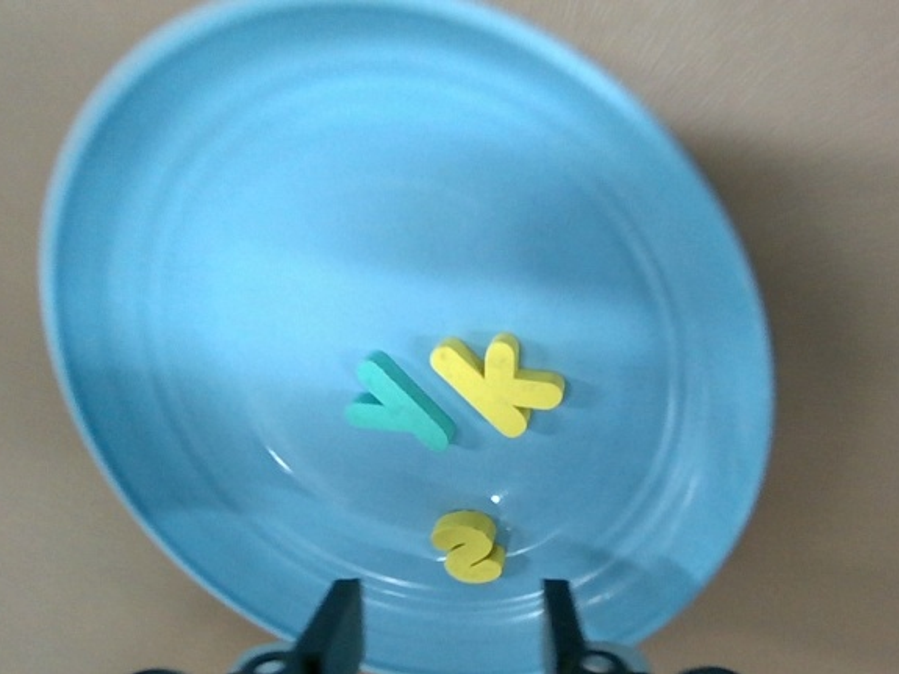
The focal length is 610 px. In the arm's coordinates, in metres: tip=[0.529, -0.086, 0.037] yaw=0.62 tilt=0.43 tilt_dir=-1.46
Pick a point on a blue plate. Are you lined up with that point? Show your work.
Blue plate: pixel (171, 204)
Going straight down, the gripper lands at: (473, 543)
Gap right in the image ~ -0.081 m
Gap up in the image ~ 0.101 m
Image right, in the arm's axes = (cos(yaw), sin(yaw)) = (cos(0.62), sin(0.62)) = (0.814, 0.581)
Image up, in the arm's axes = (-sin(yaw), cos(yaw)) = (-0.581, 0.814)
Move = gap right * image right + gap up * image up = -0.081 * (0.814, 0.581) + 0.101 * (-0.581, 0.814) = (-0.125, 0.035) m
Goal = tip + move = (0.529, -0.086) + (-0.125, 0.035) = (0.404, -0.051) m
Length of the move = sqrt((-0.125)**2 + 0.035**2) = 0.130 m
Lined up (within 0.02 m)? 0.130 >= 0.02, so no
